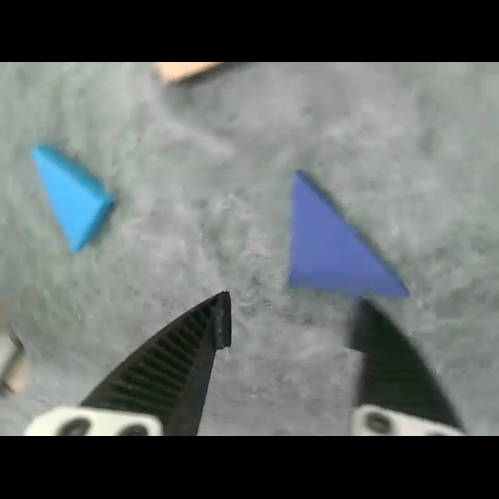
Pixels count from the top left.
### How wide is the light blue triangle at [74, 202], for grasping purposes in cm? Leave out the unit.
2.1

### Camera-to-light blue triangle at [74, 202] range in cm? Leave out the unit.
14.4

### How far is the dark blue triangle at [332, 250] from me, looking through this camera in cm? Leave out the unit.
14.3

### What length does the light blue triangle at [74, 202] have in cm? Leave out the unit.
3.8

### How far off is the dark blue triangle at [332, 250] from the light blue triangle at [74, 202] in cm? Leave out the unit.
10.6

